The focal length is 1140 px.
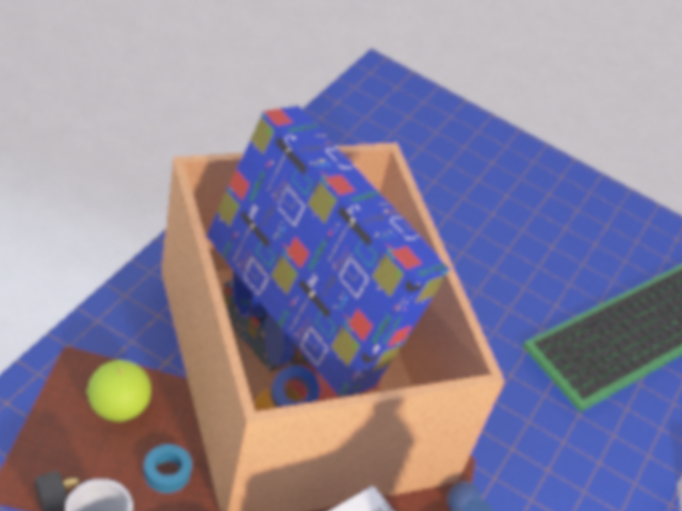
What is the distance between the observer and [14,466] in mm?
1372

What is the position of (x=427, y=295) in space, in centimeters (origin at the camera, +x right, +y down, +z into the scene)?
(9.6, 4.4, 125.6)

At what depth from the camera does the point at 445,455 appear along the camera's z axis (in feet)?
4.562

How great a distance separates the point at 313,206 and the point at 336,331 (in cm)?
14.6

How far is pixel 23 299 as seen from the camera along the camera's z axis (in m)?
2.560

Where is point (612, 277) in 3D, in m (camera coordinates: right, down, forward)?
(0.427, 0.035, 1.756)

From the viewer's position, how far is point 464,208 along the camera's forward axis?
1800 mm

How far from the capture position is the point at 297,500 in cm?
136.5

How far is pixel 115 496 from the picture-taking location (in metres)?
1.282

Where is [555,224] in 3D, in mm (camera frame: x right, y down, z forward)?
(347, -50, 1813)

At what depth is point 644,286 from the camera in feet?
5.691

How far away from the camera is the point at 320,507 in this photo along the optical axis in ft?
4.578

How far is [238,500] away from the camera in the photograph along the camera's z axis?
52.03 inches

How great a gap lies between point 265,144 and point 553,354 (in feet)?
1.800
